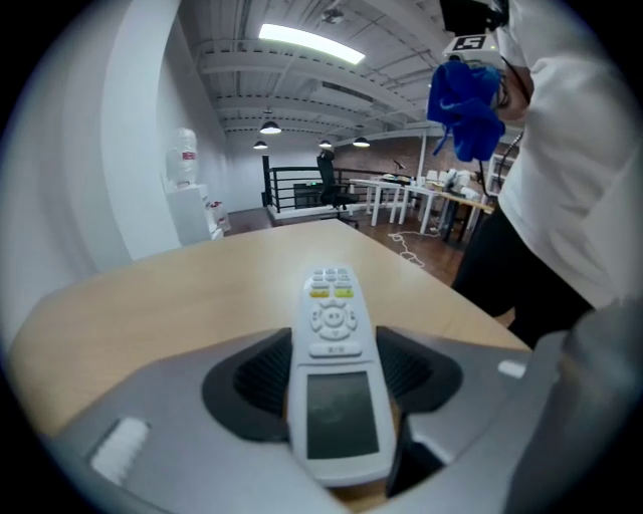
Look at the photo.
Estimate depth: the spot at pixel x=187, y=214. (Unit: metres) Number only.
0.887
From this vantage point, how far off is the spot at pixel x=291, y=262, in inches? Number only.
7.1
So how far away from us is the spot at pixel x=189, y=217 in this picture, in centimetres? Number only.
90.3
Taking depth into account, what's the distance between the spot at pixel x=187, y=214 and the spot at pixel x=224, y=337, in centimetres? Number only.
128.5
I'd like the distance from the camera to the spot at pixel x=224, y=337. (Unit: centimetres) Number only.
9.4
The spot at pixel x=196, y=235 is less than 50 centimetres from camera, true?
Nope.
